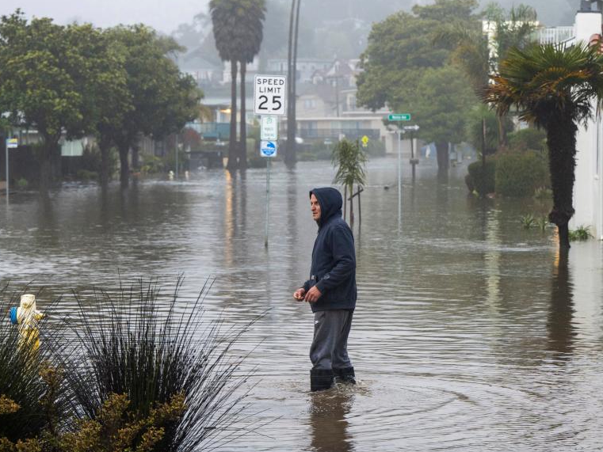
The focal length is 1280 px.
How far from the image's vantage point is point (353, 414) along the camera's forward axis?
9.40m

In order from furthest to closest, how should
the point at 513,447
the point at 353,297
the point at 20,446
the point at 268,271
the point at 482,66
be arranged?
the point at 482,66 > the point at 268,271 > the point at 353,297 > the point at 513,447 > the point at 20,446

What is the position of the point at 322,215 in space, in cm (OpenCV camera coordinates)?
(17, -8, 1011)

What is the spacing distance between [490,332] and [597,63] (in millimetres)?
10106

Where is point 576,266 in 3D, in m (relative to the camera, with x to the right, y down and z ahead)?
(4.38, 0.64, 20.46)

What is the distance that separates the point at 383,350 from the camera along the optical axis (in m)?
12.3

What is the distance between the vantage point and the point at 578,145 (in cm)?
2807

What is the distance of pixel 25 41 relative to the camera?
55.5m

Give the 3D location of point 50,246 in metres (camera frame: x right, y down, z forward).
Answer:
(-4.84, 0.40, 24.73)

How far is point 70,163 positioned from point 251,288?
171 ft

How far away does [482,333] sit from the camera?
13.4m

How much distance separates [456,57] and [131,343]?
4847cm

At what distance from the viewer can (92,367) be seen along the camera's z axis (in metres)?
7.67

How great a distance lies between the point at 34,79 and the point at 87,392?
48619mm

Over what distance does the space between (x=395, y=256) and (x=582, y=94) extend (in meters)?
4.45

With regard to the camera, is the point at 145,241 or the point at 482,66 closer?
the point at 145,241

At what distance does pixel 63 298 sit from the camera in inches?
634

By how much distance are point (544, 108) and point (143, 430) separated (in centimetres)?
1674

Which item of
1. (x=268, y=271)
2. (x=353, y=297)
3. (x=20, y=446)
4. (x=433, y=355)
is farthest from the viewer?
(x=268, y=271)

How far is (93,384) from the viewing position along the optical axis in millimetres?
7533

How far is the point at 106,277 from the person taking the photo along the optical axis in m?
19.0

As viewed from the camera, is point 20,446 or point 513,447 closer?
point 20,446

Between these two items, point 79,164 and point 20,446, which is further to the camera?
point 79,164
